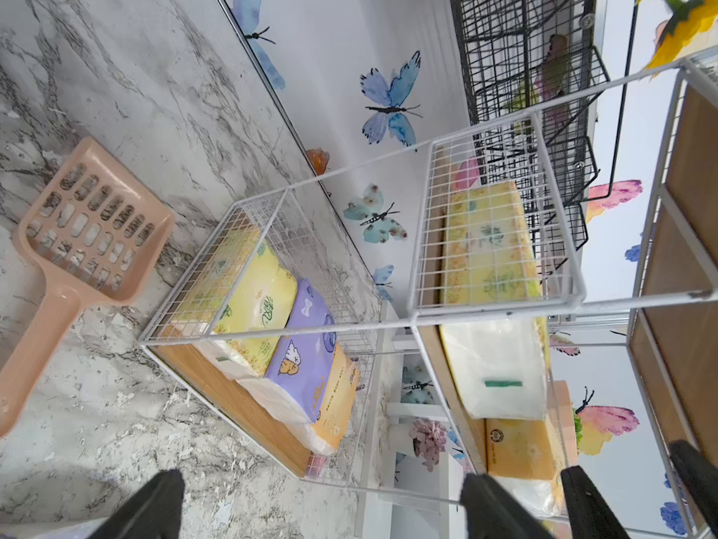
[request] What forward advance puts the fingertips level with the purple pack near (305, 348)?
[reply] 258mm
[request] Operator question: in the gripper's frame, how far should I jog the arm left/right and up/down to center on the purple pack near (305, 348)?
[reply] 18mm left; 138mm down
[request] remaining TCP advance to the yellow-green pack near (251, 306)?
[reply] 236mm
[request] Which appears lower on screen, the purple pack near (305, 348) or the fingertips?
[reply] The fingertips
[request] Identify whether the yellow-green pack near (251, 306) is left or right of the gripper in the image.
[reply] Left
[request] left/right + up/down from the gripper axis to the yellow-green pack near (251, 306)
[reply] 69mm left; 75mm down
